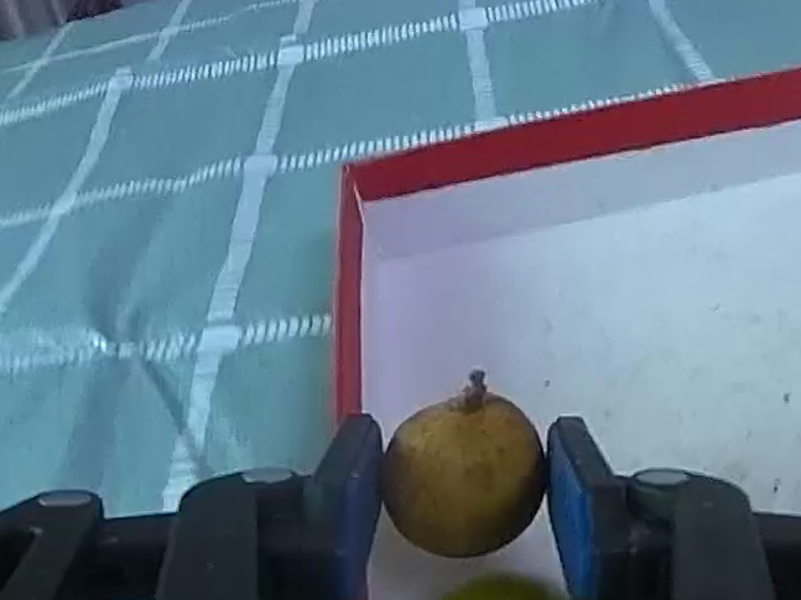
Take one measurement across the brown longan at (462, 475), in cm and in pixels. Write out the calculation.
True size: about 2.4 cm
Edge pixels: (418, 411), (509, 543)
Size in pixels = sqrt((509 - 418)^2 + (543 - 411)^2) = 160 px
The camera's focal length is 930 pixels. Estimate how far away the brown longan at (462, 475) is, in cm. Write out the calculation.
Depth = focal length * true size / size in pixels = 930 * 2.4 / 160 = 13.9 cm
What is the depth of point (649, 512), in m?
0.10
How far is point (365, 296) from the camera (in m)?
0.25
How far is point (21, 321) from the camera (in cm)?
28.1
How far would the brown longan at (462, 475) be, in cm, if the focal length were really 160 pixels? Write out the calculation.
Depth = focal length * true size / size in pixels = 160 * 2.4 / 160 = 2.4 cm
